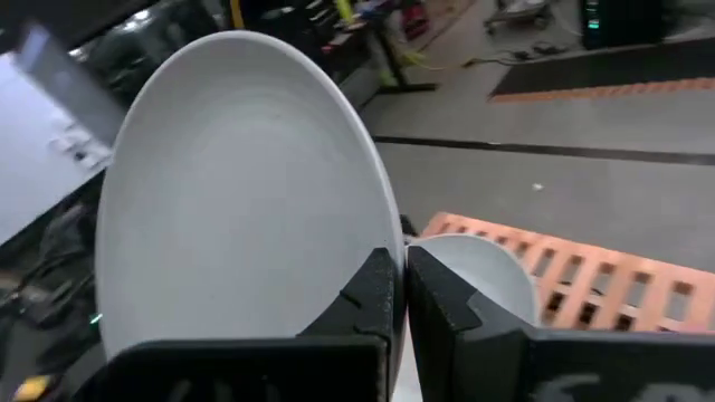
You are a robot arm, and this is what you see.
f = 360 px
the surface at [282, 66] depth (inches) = 5
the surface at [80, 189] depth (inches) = 104
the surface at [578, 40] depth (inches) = 113
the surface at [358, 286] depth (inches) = 3
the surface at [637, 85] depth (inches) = 85
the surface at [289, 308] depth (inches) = 6
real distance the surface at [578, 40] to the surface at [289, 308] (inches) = 138
